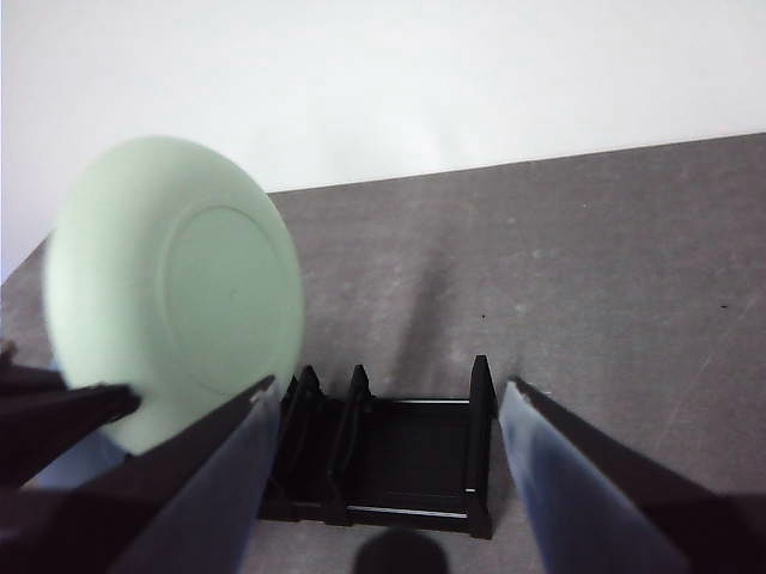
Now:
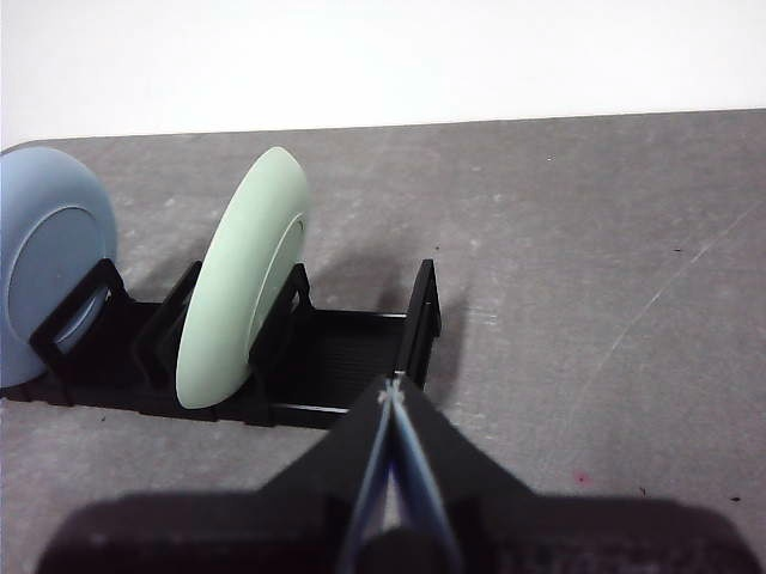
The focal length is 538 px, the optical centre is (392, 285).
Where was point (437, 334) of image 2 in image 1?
[495, 416]
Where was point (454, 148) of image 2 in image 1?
[486, 198]
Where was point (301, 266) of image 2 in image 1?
[360, 367]
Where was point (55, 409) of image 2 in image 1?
hidden
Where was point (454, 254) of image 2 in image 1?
[501, 322]
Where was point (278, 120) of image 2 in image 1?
[311, 178]
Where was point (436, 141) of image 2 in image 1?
[468, 190]
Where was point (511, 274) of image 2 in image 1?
[560, 343]
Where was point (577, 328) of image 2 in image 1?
[632, 402]
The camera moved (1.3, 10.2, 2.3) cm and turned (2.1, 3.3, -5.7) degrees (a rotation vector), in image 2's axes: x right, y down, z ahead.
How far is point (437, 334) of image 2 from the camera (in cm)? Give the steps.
Same point in image 1: (495, 416)
Lens distortion: small
Without the rotation = (495, 416) rotated by (-2.1, -3.3, 5.7) degrees = (450, 444)
Parallax in y = 444 − 334 = 110 px
Pixels from centre = 444 − 285 = 159 px
Depth = (focal length × move down − pixels from centre × move ahead) ÷ parallax = (538 × 10.2 − 159 × 2.3) ÷ 110 = (5487.6 − 365.7) ÷ 110 = 5121.9 ÷ 110 = 46.6 cm
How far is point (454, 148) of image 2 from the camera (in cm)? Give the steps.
Same point in image 1: (486, 198)
Lens distortion: small
Without the rotation = (486, 198) rotated by (-2.1, -3.3, 5.7) degrees = (461, 227)
Parallax in y = 227 − 148 = 79 px
Pixels from centre = 227 − 285 = -58 px
Depth = (focal length × move down − pixels from centre × move ahead) ÷ parallax = (538 × 10.2 − (-58) × 2.3) ÷ 79 = (5487.6 − (-133.4)) ÷ 79 = 5621 ÷ 79 = 71.2 cm
